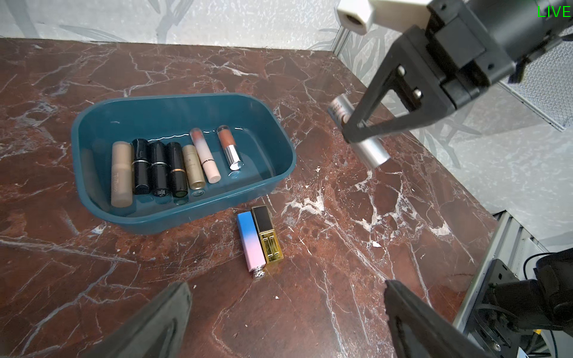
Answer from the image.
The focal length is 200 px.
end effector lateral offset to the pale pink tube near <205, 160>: 11.8 cm left
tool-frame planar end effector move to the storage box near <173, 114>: 16.3 cm left, then 3.3 cm up
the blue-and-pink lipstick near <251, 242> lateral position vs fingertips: 4.4 cm left
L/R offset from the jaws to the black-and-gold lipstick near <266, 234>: 2.4 cm left
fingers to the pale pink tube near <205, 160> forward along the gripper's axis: 21.4 cm
